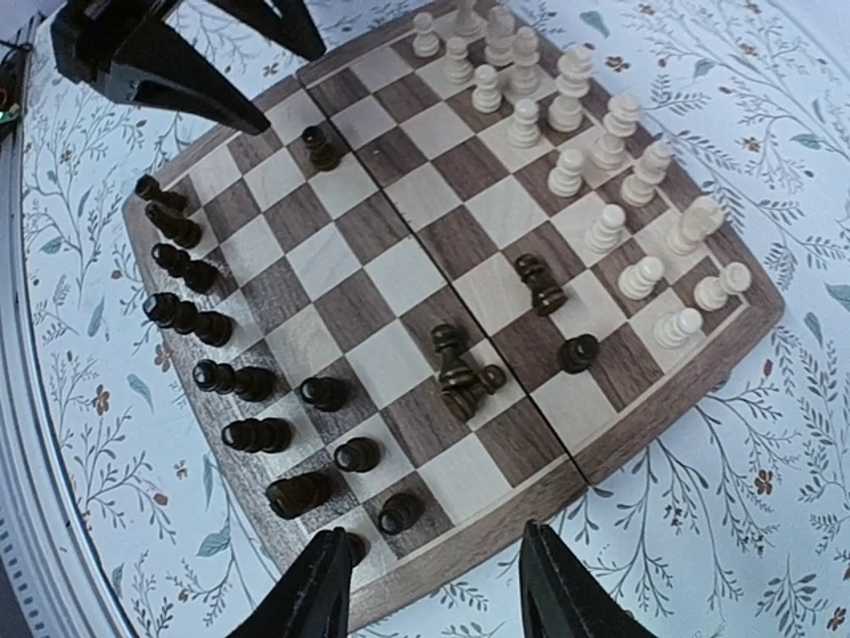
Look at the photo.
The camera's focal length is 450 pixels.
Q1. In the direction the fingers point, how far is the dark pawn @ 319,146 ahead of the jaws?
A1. 165 mm

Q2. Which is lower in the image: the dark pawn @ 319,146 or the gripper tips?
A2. the gripper tips

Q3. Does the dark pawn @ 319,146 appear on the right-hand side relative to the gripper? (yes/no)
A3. no

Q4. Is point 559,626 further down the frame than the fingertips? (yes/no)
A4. yes

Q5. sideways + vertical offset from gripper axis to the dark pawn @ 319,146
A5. 54 mm left, then 73 mm up

